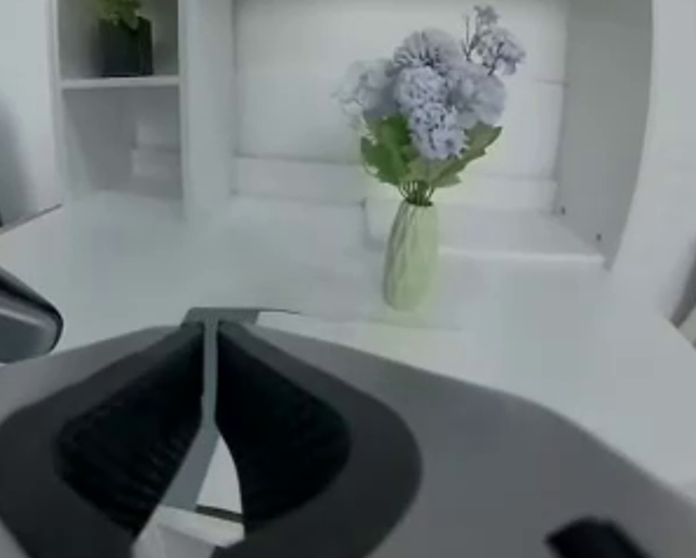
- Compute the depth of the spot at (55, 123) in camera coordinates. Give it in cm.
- The spot at (55, 123) sits about 45.8 cm away.
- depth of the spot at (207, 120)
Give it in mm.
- The depth is 534 mm.
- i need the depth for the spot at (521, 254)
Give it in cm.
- I'd say 60.6 cm.
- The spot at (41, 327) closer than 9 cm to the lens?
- no
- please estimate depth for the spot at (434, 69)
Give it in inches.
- Estimated at 10.5 in.
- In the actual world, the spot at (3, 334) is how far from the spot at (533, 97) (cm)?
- I get 86.5 cm.
